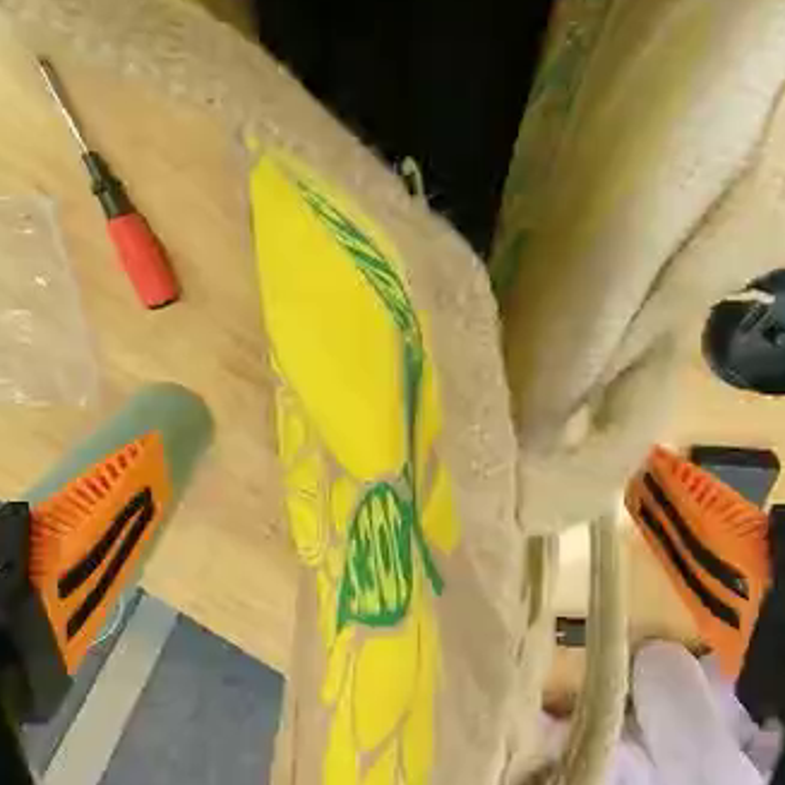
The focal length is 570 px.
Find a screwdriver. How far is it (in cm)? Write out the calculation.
Location: (138, 248)
Edge pixels: (42, 57), (165, 304)
Size in pixels = sqrt((165 - 42)^2 + (304 - 57)^2) = 276 px
True size: about 17.6 cm
Distance = focal length * true size / size in pixels = 570 * 17.6 / 276 = 36.3 cm
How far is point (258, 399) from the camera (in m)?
0.46
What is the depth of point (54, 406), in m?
0.47
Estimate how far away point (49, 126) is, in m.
0.38
